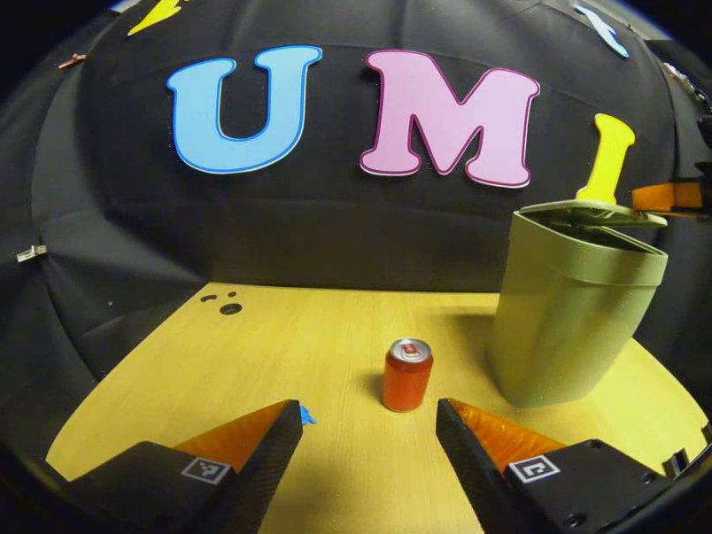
Question: how far away is the small red drink can near (408,375) from the camera in this shot
[cm]
Answer: roughly 31.8 cm

Question: how far away is the pale wooden tabletop near (325,341) from the camera in this shot
[cm]
Answer: roughly 51.4 cm

Question: how far away is point (447,434) from the camera in this shot
[cm]
Answer: roughly 11.6 cm

Question: how far away is point (165,205) from the camera in this shot
[cm]
Answer: roughly 56.0 cm

Question: how far away is point (509,189) from the camera in this shot
[cm]
Answer: roughly 51.3 cm

Question: how far away is point (271,127) from the camera in this shot
[cm]
Answer: roughly 47.5 cm

Question: Point (551,267) — depth (cm)?
Answer: roughly 25.6 cm

Question: Tell me how far it is between the pale wooden tabletop near (325,341) and the small red drink can near (408,375). [cm]
Answer: roughly 23.1 cm

